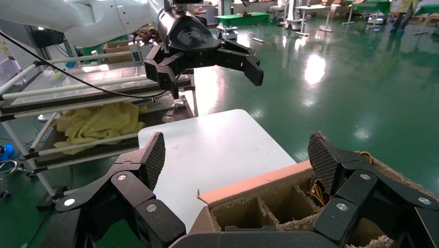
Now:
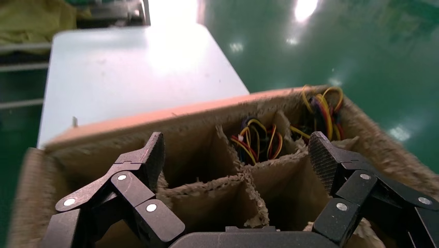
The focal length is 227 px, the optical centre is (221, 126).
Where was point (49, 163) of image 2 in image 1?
[211, 215]
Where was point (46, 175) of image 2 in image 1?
[213, 221]
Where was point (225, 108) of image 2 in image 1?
[298, 173]
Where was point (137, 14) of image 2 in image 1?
[182, 103]
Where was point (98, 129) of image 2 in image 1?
[231, 193]
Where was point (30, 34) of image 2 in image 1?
[110, 131]
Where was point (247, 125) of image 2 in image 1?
[314, 182]
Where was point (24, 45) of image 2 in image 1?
[105, 139]
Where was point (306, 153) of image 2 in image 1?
hidden
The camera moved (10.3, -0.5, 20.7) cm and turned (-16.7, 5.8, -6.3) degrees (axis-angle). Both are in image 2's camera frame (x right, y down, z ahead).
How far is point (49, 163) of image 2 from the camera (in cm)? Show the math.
Match in image 1: (211, 215)
Lens distortion: small
Corrected for the turn = (211, 215) rotated by (16.7, -5.8, 6.3) degrees = (183, 143)
Parallax in x = 183 − 49 = 134 px
Pixels from centre = 183 − 221 = -38 px
Depth = (focal length × move right − pixels from centre × move ahead) / parallax = (227 × 10.3 − (-38) × 20.7) / 134 = (2338.1 − (-786.6)) / 134 = 3124.7 / 134 = 23.3 cm
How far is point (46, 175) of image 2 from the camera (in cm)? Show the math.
Match in image 1: (213, 221)
Lens distortion: small
Corrected for the turn = (213, 221) rotated by (16.7, -5.8, 6.3) degrees = (185, 148)
Parallax in x = 185 − 46 = 139 px
Pixels from centre = 185 − 221 = -36 px
Depth = (focal length × move right − pixels from centre × move ahead) / parallax = (227 × 10.3 − (-36) × 20.7) / 139 = (2338.1 − (-745.2)) / 139 = 3083.3 / 139 = 22.2 cm
